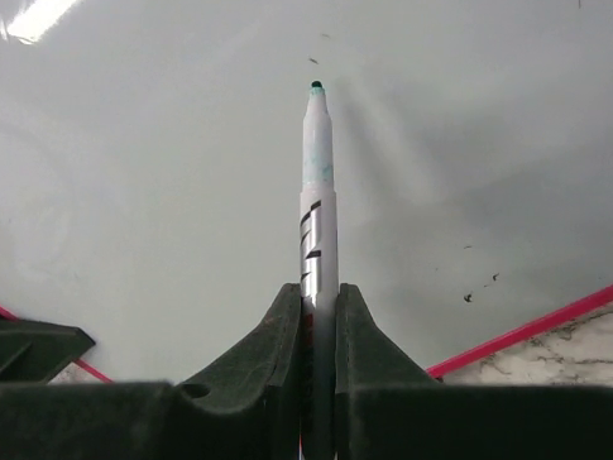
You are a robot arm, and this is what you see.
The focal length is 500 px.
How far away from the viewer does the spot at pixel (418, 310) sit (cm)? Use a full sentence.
In this image, the depth of the spot at pixel (418, 310) is roughly 22.6 centimeters.
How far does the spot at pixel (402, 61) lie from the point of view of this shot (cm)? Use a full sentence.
The range from the camera to the spot at pixel (402, 61) is 17.9 centimeters.
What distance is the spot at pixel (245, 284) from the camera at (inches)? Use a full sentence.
The z-distance from the camera to the spot at pixel (245, 284) is 10.1 inches.
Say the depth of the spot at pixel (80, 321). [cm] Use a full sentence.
The spot at pixel (80, 321) appears at a camera distance of 31.5 centimeters.
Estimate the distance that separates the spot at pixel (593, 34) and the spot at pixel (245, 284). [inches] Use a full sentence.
In the real scene, the spot at pixel (593, 34) and the spot at pixel (245, 284) are separated by 7.3 inches, point to point.
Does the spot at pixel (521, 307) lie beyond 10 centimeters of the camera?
yes
